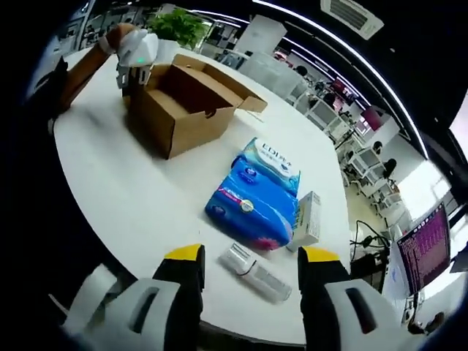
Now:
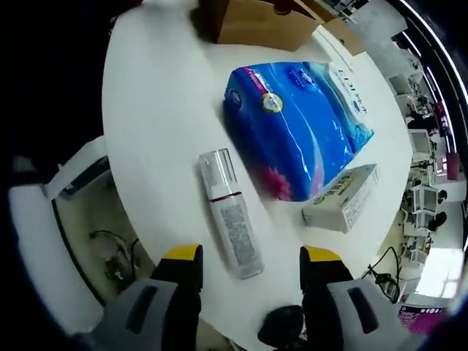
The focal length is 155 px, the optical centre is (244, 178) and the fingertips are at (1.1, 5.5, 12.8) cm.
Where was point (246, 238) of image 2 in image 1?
[274, 278]
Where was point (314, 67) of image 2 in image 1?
[248, 156]
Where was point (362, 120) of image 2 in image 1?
[291, 173]
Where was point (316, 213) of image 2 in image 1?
[295, 243]
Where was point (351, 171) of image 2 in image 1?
[299, 204]
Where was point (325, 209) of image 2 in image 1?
[298, 238]
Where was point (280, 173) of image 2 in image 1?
[267, 238]
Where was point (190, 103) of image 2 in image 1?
[184, 222]
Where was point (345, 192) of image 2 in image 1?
[303, 221]
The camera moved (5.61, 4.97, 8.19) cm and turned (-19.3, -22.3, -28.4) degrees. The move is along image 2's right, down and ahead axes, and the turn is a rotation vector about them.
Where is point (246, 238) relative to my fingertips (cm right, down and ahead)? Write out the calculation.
Match in image 1: (274, 278)
Lens distortion: too large to triangulate
Depth by eye ≈ 12.6 cm
Right of the camera ≈ 0.2 cm
Down from the camera ≈ 5.2 cm
From the fingertips = (right, down, depth) - fingertips = (0.2, 5.2, 12.6) - (1.1, 5.5, 12.8) = (-0.9, -0.3, -0.2) cm
Between the fingers? yes
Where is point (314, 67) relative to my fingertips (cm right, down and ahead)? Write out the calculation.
Match in image 1: (248, 156)
Lens distortion: too large to triangulate
Depth by eye ≈ 14.2 cm
Right of the camera ≈ 8.7 cm
Down from the camera ≈ -13.9 cm
From the fingertips = (right, down, depth) - fingertips = (8.7, -13.9, 14.2) - (1.1, 5.5, 12.8) = (7.6, -19.4, 1.4) cm
Between the fingers? no
